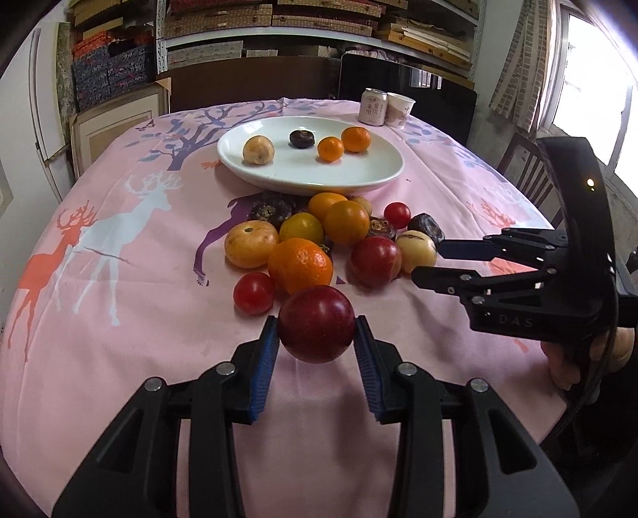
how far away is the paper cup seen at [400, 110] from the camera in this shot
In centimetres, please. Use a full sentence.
In camera coordinates, the paper cup seen at [400, 110] has a depth of 48.3 centimetres.
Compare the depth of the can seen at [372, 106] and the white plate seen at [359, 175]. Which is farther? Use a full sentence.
Of the can seen at [372, 106] and the white plate seen at [359, 175], the camera is farther from the can.
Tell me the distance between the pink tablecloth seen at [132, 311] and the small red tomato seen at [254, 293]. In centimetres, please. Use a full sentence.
Taking depth into account, the pink tablecloth seen at [132, 311] and the small red tomato seen at [254, 293] are 10.7 centimetres apart.
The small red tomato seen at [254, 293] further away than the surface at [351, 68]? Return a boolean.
False
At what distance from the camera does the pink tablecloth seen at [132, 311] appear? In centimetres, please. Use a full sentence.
The estimated depth of the pink tablecloth seen at [132, 311] from the camera is 15.1 centimetres.
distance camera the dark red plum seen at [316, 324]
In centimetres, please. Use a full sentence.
The z-distance from the camera to the dark red plum seen at [316, 324] is 10.2 centimetres.
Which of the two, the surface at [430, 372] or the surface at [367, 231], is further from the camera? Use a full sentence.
Of the surface at [430, 372] and the surface at [367, 231], the more distant from the viewpoint is the surface at [367, 231].
